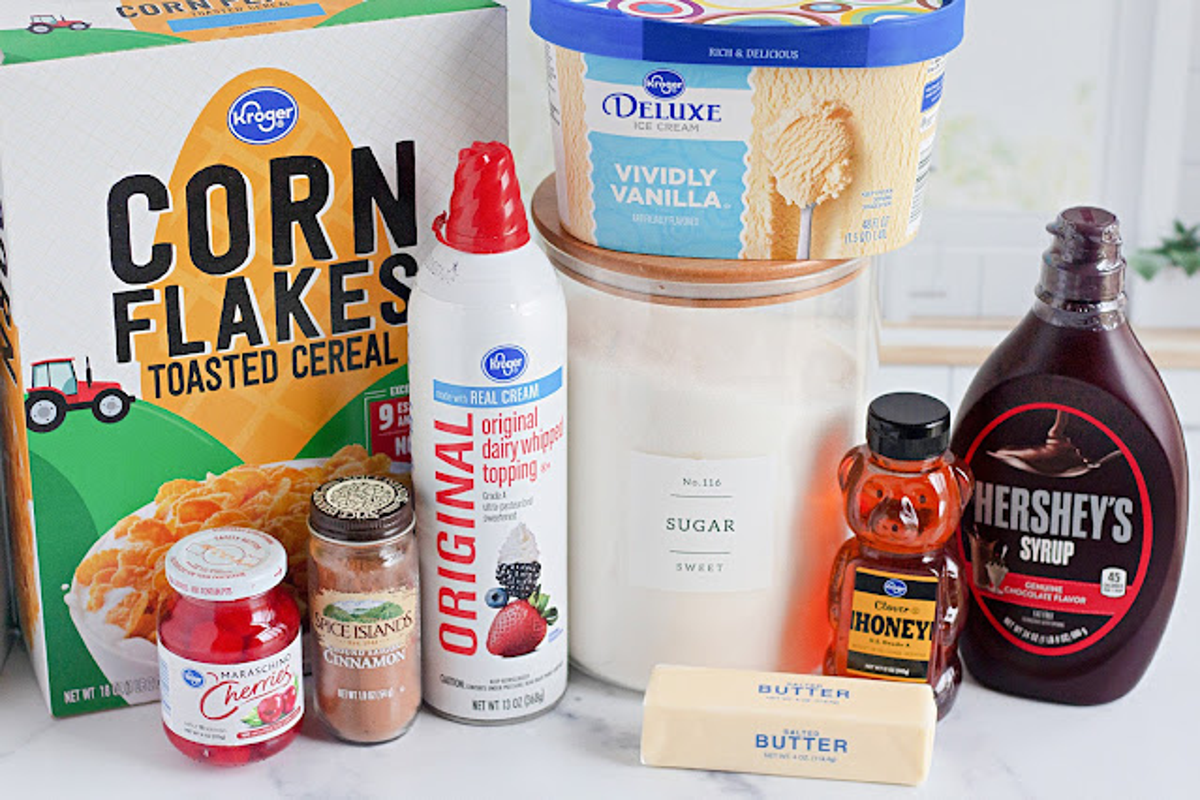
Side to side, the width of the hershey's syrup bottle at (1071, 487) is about 0.09m.
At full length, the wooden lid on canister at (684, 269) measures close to 0.13m.
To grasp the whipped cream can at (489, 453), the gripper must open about 0.06m.
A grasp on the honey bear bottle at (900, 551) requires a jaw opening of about 0.05m.
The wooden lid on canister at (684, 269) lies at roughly 1.05m from the camera.
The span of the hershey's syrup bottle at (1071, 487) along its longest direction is 0.21m.
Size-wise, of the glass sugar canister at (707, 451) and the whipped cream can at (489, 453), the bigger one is the whipped cream can.
